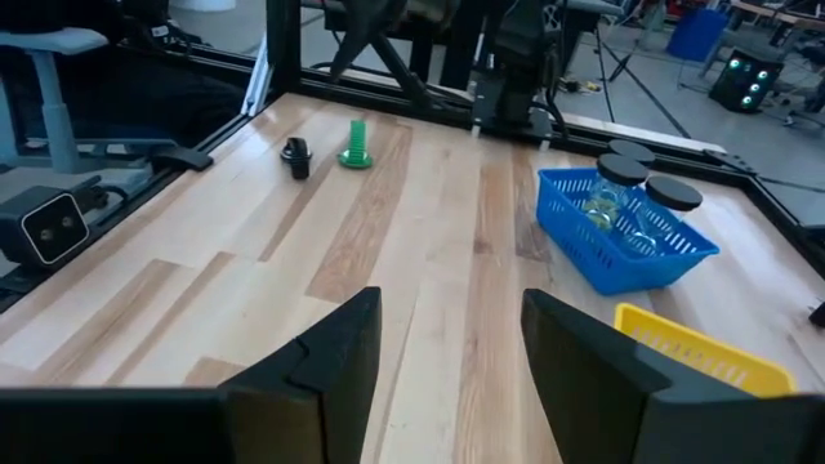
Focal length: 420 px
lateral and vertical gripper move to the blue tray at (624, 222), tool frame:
right 8 in / down 3 in
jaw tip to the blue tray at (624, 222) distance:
15 in
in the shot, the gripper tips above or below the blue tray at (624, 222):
below
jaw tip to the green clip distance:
17 in
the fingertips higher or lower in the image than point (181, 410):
higher
